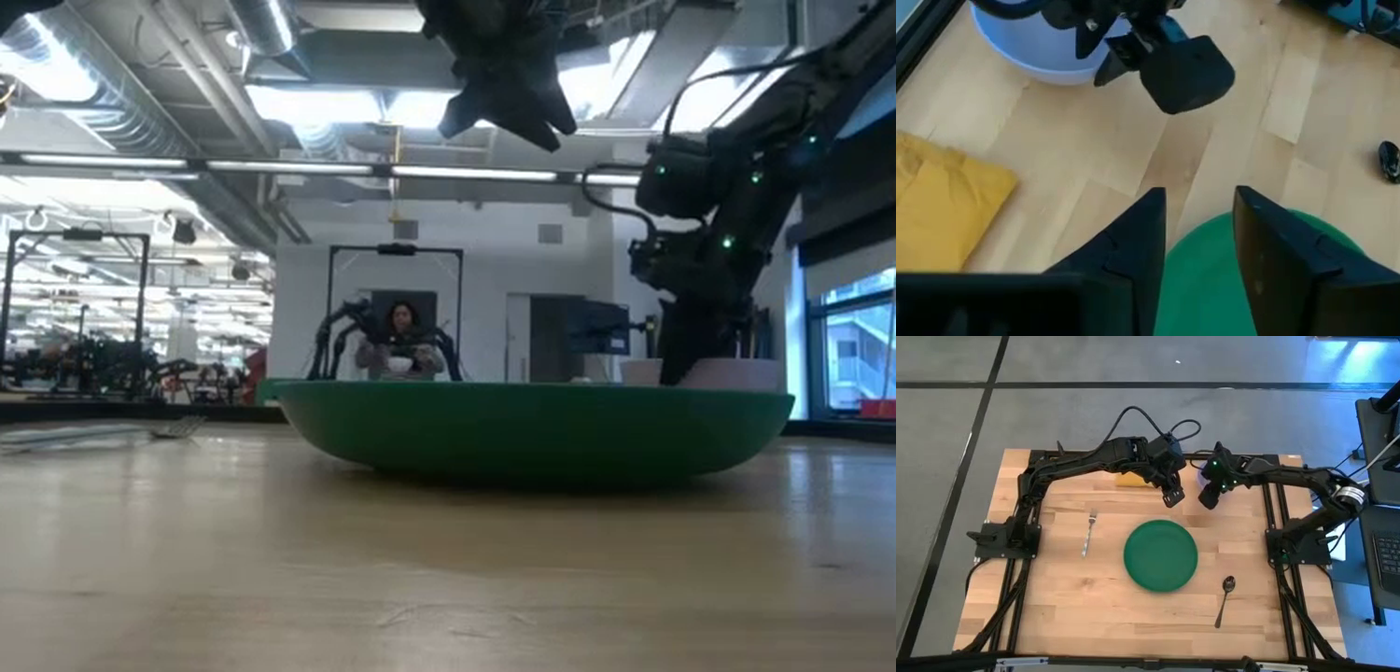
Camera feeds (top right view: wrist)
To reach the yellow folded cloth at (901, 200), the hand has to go left.
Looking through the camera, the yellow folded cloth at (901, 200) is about 300 millimeters away.
